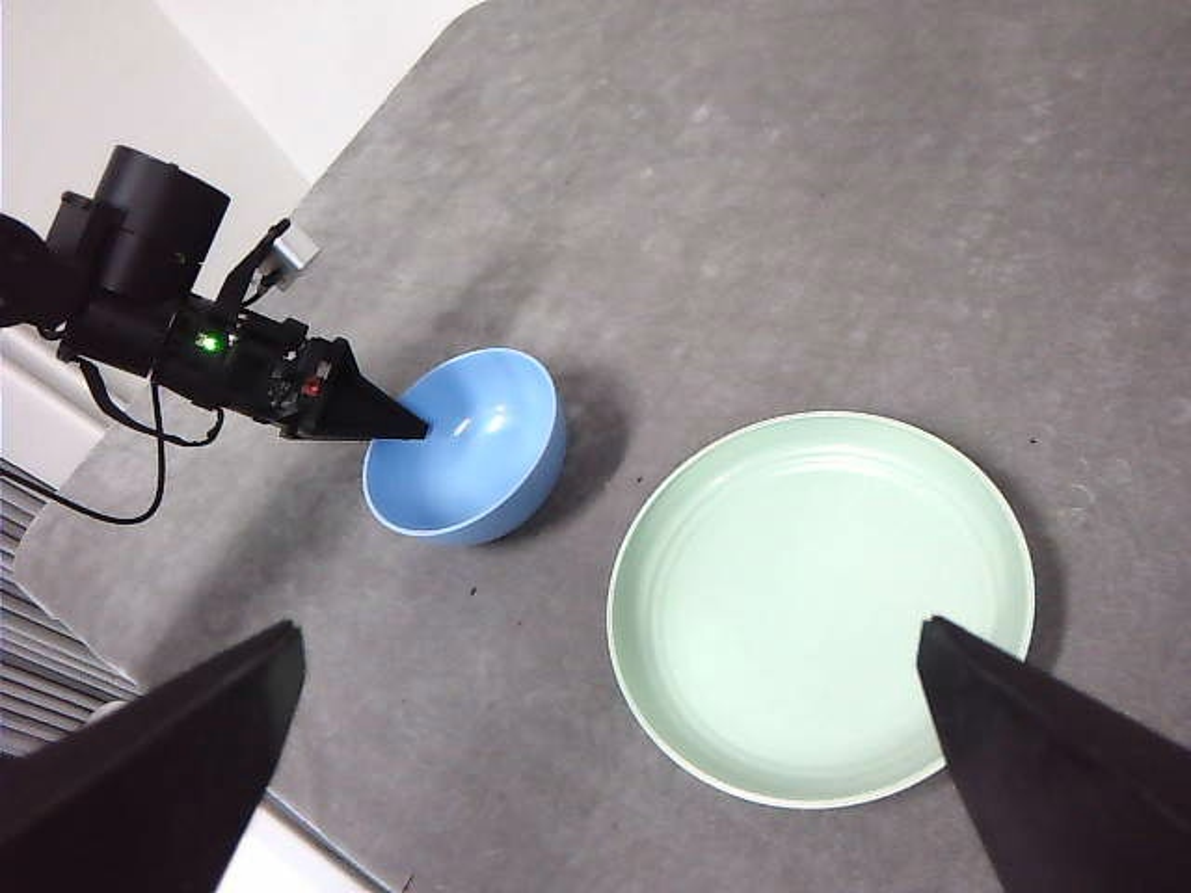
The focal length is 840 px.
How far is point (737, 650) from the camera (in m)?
0.410
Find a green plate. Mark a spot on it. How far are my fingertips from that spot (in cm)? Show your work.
Where the fingertips would meet: at (617, 645), depth ≈ 12.3 cm
Green plate: at (788, 562), depth ≈ 42.5 cm
Ahead = object depth − fingertip depth = 42.5 − 12.3 = 30.2 cm
Right of the fingertips ≈ 8.9 cm
Down from the fingertips ≈ 3.1 cm
Distance = √(ahead² + right² + down²) = √(30.2² + 8.9² + 3.1²) = 31.6 cm
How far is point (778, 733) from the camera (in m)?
0.383
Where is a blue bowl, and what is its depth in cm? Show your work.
Pixel: (466, 484)
Edges: (416, 536), (530, 358)
Apparent size = √((530 − 416)² + (536 − 358)²) = 211 px
Actual size ≈ 12.8 cm
Depth = focal length × actual size ÷ apparent size = 840 × 12.8 ÷ 211 = 51.0 cm
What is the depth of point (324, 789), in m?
0.469
